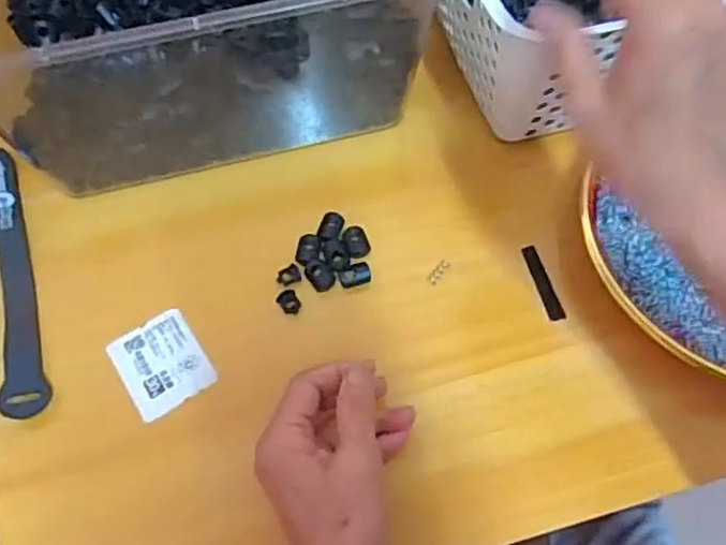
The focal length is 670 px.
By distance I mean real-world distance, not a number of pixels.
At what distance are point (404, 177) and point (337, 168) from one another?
0.047m

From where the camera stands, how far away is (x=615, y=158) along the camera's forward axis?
0.274m

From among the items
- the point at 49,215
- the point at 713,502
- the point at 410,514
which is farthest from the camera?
the point at 713,502

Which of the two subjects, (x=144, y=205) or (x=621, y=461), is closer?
(x=621, y=461)

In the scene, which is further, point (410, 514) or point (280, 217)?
point (280, 217)

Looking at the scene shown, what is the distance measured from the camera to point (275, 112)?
429mm

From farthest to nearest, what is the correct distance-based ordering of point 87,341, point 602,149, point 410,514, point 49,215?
point 49,215
point 87,341
point 410,514
point 602,149

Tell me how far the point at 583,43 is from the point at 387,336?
0.204 m

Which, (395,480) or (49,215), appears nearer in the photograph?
(395,480)

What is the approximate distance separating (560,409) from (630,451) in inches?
1.72

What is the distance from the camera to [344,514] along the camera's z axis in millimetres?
303

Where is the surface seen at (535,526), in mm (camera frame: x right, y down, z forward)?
(93, 137, 360)

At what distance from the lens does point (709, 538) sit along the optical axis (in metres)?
0.828

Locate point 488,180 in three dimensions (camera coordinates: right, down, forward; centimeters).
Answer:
(8.8, -6.4, 46.6)

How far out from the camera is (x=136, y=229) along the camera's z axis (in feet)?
1.493

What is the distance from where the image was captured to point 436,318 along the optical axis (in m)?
0.423

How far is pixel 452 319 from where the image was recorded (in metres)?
0.422

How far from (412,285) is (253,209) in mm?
119

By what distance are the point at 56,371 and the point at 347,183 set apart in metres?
0.221

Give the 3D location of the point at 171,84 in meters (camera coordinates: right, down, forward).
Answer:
(-0.115, -0.113, 0.401)

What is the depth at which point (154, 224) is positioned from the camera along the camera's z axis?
45.6 centimetres

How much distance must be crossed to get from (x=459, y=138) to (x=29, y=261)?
0.307m

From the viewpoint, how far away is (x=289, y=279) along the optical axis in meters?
0.429
